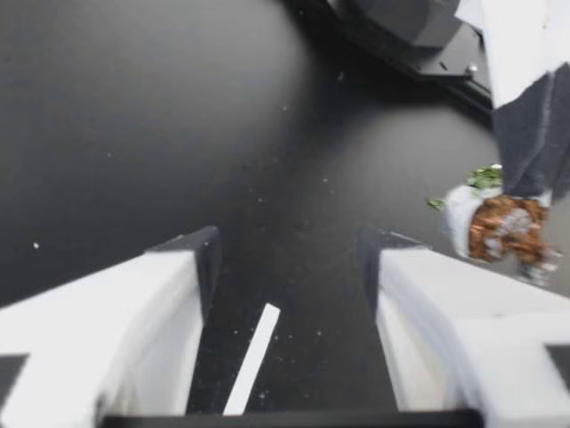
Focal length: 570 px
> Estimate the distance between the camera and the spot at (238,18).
48.7 cm
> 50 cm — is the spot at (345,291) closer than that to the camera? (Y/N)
Y
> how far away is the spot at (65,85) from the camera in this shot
36.1 cm
